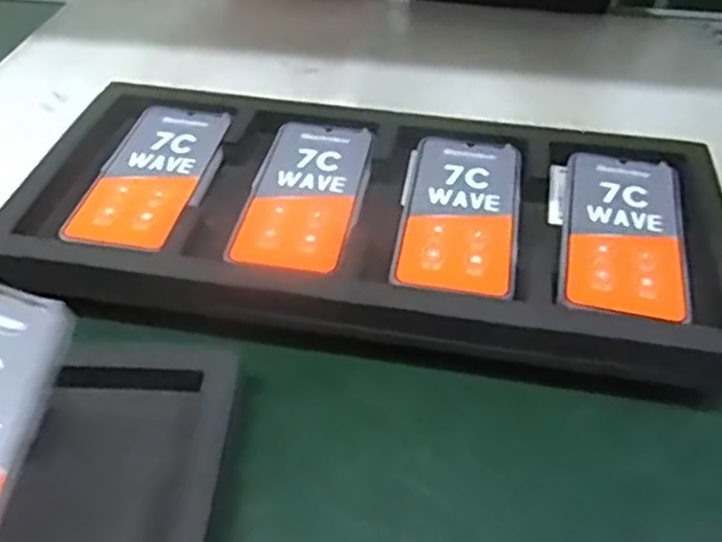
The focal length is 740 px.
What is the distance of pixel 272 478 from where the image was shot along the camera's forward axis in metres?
0.41

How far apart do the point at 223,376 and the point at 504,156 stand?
0.892 feet

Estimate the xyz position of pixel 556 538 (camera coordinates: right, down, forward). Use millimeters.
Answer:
(101, 137, 382)

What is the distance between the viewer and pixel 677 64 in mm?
781

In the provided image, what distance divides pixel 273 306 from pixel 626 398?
0.22 metres

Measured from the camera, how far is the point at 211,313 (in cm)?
45.9

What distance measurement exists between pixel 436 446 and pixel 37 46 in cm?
56.9

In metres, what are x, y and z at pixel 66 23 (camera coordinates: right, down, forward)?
(-0.305, -0.256, 0.764)

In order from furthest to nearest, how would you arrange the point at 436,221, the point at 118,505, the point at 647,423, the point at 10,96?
1. the point at 10,96
2. the point at 436,221
3. the point at 647,423
4. the point at 118,505

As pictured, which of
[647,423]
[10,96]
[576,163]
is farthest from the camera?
[10,96]

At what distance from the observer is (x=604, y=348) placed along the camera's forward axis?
42.5 centimetres

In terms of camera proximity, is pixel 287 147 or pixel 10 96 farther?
pixel 10 96

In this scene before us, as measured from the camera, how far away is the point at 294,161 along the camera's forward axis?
555 millimetres

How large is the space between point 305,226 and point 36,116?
0.989ft

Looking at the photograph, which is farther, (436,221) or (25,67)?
(25,67)

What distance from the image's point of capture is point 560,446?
1.369 ft

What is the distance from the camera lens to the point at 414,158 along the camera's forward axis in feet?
1.83

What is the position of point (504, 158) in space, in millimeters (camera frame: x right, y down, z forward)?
(107, -84, 557)

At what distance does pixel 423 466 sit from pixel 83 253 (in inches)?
9.72

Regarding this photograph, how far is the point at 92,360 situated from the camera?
42.0cm

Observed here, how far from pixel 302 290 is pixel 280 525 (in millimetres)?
137

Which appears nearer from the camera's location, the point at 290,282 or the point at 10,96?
the point at 290,282

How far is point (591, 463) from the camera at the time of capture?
0.41 metres
